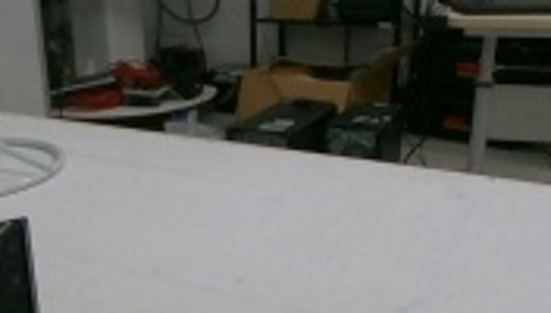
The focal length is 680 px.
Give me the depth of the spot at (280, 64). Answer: Approximately 302.1 centimetres.
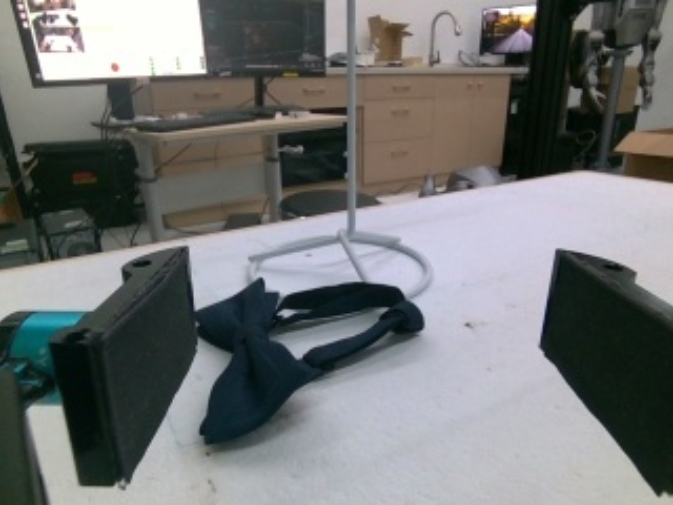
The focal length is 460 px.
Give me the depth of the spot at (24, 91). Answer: Approximately 239.0 centimetres.
